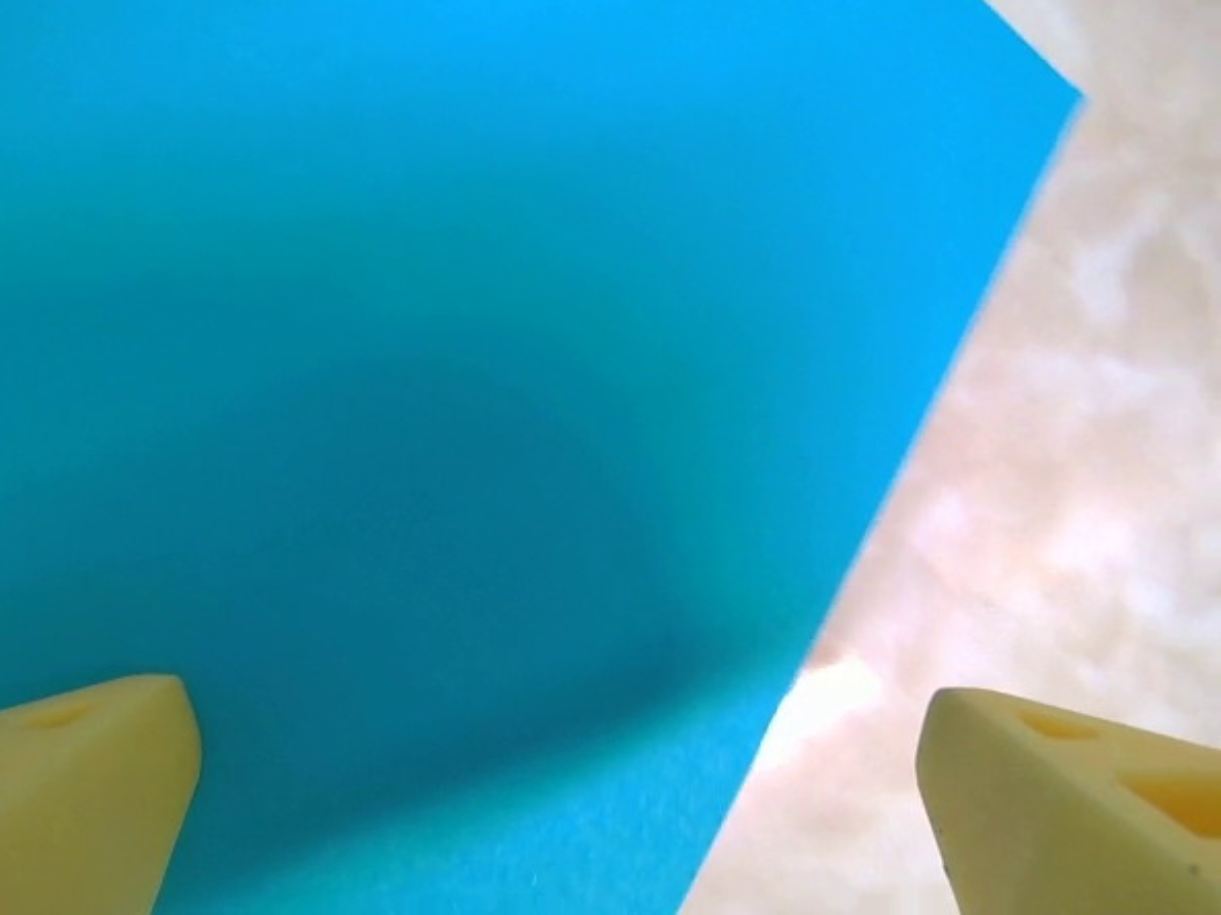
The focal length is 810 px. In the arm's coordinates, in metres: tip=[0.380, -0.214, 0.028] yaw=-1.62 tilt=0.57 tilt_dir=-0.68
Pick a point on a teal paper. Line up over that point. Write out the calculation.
Teal paper: at (432, 327)
Where the gripper would land: (519, 687)
Offset right in the picture ≈ -0.012 m
Offset up in the picture ≈ 0.047 m
Picture right, in the arm's axes = (cos(yaw), sin(yaw)) = (cos(-1.62), sin(-1.62)) = (-0.049, -0.999)
Picture up, in the arm's axes = (-sin(yaw), cos(yaw)) = (0.999, -0.049)
Move = offset right × picture right + offset up × picture up = -0.012 × (-0.049, -0.999) + 0.047 × (0.999, -0.049) = (0.048, 0.010) m
New position = tip + move = (0.380, -0.214) + (0.048, 0.010) = (0.428, -0.204) m
Distance to move = √(0.048² + 0.010²) = 0.049 m
Lined up already (within 0.02 m)? 0.049 ≥ 0.02, so no
